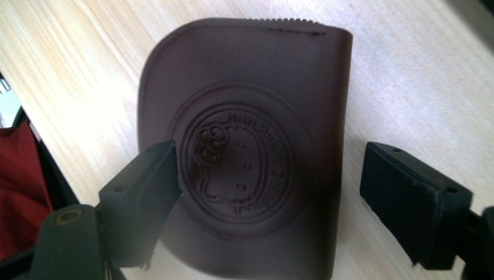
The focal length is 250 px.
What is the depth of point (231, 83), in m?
0.10
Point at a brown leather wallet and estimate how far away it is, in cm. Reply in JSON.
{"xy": [242, 91], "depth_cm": 9.5}
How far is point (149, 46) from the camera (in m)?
0.14
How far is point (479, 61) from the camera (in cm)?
9.4
